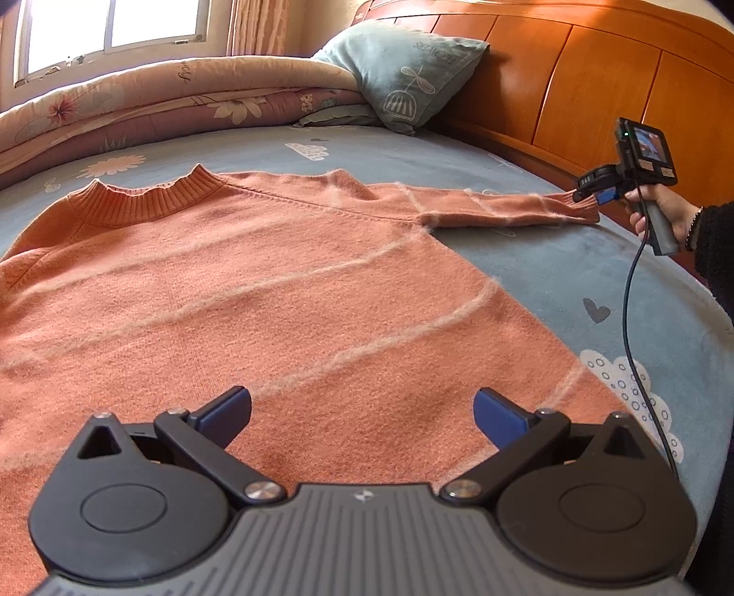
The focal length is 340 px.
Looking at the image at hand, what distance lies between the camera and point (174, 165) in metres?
0.484

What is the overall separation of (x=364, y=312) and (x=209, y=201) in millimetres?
247

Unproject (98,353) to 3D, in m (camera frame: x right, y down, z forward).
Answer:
(-0.172, 0.029, 0.172)

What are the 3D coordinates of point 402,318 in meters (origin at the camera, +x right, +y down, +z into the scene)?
(0.026, 0.006, 0.231)

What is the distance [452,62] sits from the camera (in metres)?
0.735

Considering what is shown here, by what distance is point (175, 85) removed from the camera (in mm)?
604

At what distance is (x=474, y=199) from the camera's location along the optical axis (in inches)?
18.56

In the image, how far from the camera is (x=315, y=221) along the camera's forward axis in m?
0.327

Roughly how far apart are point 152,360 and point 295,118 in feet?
2.860

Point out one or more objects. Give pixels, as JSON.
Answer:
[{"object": "sunlit window", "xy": [109, 32]}]

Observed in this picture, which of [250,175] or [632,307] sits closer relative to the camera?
[632,307]

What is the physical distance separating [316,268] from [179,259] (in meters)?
0.122

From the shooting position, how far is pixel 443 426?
0.172 metres

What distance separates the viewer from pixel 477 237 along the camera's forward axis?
367 mm

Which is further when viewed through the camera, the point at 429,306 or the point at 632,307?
the point at 632,307

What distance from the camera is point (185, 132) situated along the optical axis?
68.9cm

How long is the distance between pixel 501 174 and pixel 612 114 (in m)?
0.323

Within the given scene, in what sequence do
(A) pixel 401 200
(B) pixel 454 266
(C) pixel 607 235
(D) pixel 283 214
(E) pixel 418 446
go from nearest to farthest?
(E) pixel 418 446 < (B) pixel 454 266 < (D) pixel 283 214 < (A) pixel 401 200 < (C) pixel 607 235
